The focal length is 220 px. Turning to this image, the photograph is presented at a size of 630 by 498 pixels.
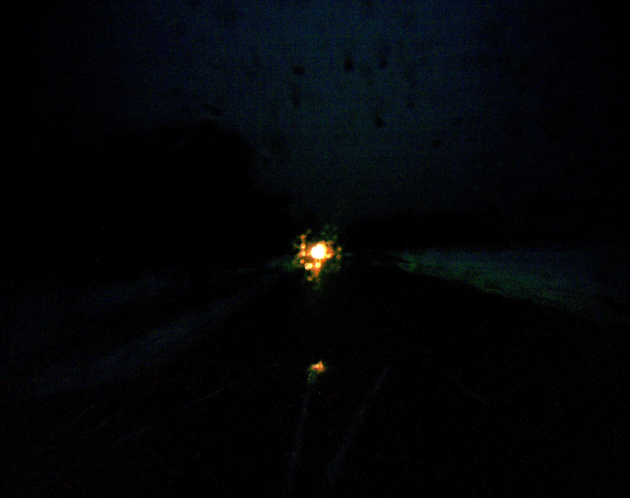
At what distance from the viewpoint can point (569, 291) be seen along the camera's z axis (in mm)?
8292

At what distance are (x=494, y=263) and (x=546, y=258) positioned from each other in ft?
14.8

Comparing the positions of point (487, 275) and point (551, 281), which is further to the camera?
point (487, 275)

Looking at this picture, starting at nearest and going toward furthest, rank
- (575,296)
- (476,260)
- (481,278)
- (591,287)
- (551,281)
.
(575,296) → (591,287) → (551,281) → (481,278) → (476,260)

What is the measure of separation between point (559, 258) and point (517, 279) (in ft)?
28.8

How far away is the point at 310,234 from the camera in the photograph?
76.7 meters

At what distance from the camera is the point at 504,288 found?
32.3ft

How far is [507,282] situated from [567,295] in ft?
8.61

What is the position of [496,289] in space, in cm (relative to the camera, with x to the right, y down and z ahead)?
(825, 172, 1015)

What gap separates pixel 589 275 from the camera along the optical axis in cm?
952

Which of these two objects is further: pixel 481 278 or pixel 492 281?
pixel 481 278

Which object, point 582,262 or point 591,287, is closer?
point 591,287

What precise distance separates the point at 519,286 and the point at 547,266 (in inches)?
196

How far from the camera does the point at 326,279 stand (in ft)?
38.8

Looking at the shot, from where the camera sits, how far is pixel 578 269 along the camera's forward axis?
428 inches

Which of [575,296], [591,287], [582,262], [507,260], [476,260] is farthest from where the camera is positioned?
[476,260]

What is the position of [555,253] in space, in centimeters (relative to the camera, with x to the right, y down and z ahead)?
(1944, 18, 1798)

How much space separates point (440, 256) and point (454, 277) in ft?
36.2

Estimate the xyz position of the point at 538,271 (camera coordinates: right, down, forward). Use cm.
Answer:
(1146, 105, 1141)

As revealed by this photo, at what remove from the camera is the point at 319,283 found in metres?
10.4

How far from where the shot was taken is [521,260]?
15938 mm

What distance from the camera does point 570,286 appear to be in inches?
342

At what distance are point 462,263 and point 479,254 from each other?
7.67m
